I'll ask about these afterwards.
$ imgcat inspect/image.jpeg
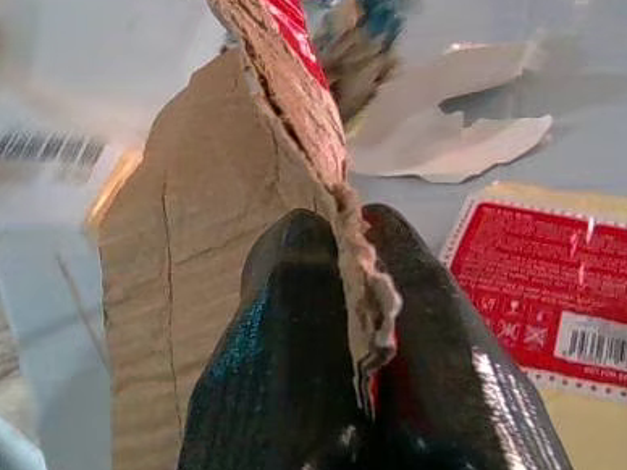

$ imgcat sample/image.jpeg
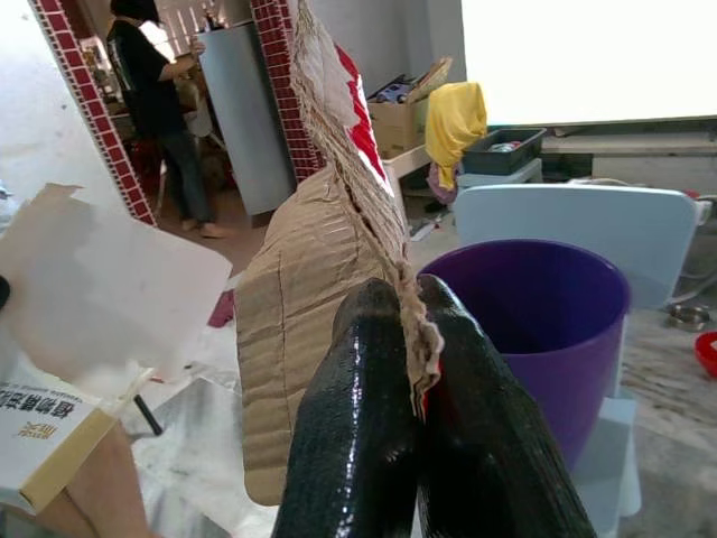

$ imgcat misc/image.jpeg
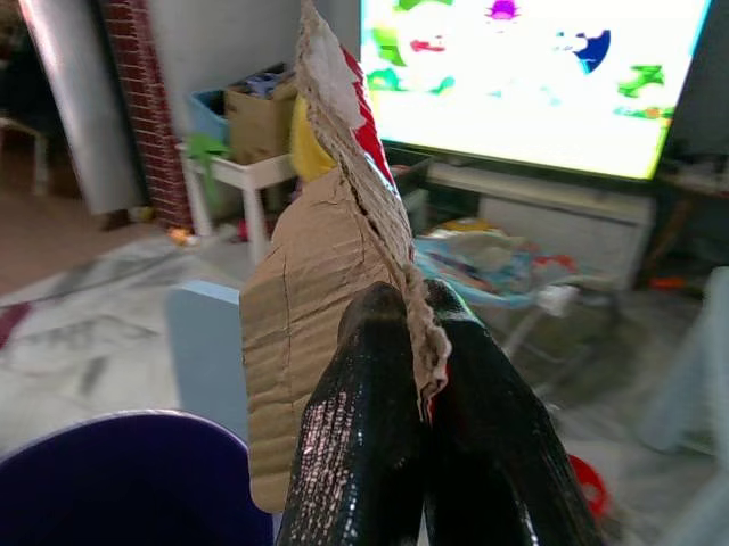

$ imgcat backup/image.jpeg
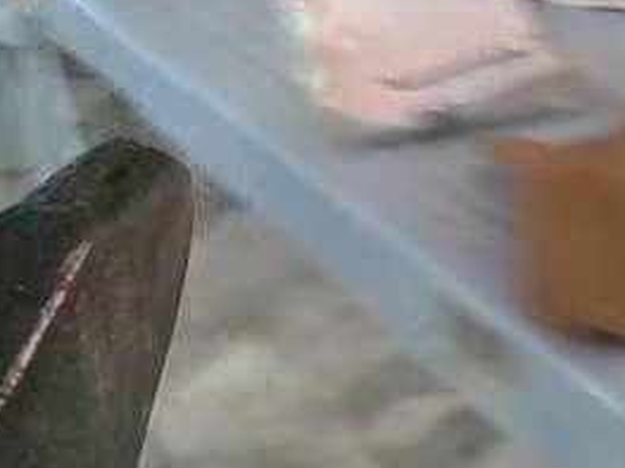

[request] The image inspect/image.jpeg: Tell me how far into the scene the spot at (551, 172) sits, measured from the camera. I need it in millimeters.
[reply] The depth of the spot at (551, 172) is 299mm.
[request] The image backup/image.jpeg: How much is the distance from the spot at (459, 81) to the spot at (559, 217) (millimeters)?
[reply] The vector from the spot at (459, 81) to the spot at (559, 217) has a length of 104mm.
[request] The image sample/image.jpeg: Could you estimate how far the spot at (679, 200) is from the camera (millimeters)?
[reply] The range from the camera to the spot at (679, 200) is 642mm.
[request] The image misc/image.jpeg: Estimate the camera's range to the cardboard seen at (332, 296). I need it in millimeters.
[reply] The cardboard seen at (332, 296) is at a depth of 132mm.
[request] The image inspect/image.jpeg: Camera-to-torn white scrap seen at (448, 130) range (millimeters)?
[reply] The torn white scrap seen at (448, 130) is at a depth of 336mm.
